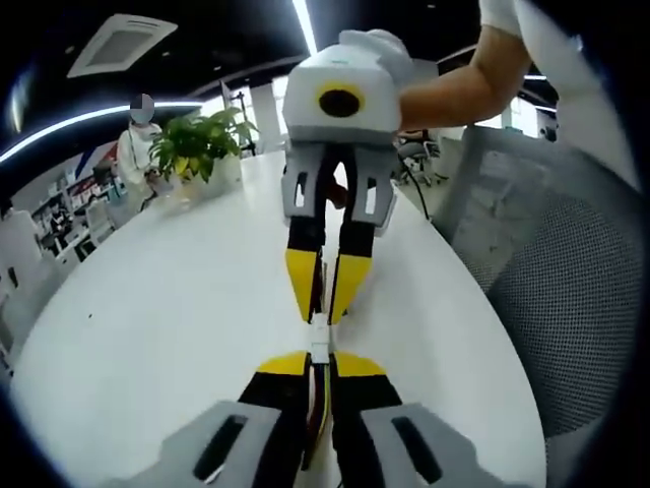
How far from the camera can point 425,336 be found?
0.497ft

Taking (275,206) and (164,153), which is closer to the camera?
(275,206)

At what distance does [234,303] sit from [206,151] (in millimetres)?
567

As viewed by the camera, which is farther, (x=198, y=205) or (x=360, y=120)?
(x=198, y=205)

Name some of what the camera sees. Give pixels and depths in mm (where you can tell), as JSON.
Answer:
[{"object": "mesh chair", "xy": [569, 305]}, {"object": "white JST connector", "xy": [319, 333], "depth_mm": 133}, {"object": "potted plant", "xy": [198, 142], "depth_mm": 521}, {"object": "white table", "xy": [152, 305], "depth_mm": 221}]

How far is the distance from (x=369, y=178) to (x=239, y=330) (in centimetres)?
17.3

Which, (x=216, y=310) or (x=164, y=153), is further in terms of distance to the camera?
(x=164, y=153)

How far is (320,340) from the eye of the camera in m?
0.130

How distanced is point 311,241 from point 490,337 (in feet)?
0.559

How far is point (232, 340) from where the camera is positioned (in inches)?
6.82

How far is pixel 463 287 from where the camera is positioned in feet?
0.611

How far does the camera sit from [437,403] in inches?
4.04

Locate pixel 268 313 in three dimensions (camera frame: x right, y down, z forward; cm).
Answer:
(-5.2, 5.9, 19.8)

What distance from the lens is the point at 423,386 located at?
0.116 m

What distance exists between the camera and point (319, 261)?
0.143 meters

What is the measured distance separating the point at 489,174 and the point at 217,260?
1.343ft

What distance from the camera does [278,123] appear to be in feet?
15.075

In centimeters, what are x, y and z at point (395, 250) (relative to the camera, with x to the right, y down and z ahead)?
(9.1, -0.3, 25.8)
